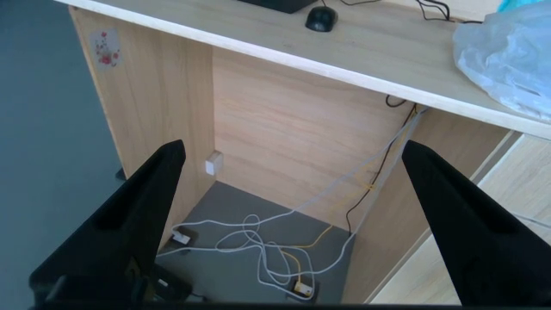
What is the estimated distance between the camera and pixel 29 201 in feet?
4.410

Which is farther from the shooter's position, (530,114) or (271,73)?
(271,73)

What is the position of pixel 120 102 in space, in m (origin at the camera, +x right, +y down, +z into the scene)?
(-0.379, -0.144, 0.684)

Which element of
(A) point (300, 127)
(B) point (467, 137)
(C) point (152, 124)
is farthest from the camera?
(A) point (300, 127)

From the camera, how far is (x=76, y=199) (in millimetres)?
1373

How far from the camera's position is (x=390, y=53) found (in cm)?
44.8

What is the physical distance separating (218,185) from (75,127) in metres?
0.961

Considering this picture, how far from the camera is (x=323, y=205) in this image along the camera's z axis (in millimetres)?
1274

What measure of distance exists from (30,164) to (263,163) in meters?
1.236

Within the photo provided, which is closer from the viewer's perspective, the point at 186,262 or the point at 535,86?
the point at 535,86

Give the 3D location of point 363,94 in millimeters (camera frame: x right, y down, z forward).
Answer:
(272, -209, 884)

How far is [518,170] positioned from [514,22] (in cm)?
20.4

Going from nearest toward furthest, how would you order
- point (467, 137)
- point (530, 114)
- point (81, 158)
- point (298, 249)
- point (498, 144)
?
point (530, 114), point (498, 144), point (467, 137), point (298, 249), point (81, 158)

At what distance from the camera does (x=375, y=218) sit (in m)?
1.005

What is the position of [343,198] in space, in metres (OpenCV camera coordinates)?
(0.281, 0.158, 1.202)

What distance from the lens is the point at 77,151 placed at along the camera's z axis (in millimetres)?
1537

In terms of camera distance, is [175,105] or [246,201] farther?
[246,201]

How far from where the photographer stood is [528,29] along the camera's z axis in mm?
369

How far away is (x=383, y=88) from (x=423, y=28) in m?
0.333

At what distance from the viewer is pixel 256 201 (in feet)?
4.488

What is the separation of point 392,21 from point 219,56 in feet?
1.852

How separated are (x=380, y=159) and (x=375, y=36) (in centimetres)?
58.3

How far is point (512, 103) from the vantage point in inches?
13.84
